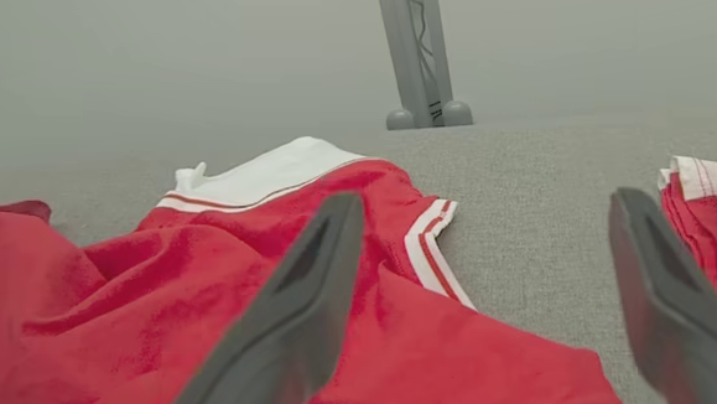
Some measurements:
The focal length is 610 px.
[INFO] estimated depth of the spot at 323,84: 80.9 cm
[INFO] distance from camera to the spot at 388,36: 75.5 cm
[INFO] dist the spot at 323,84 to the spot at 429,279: 55.1 cm
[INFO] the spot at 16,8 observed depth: 83.2 cm
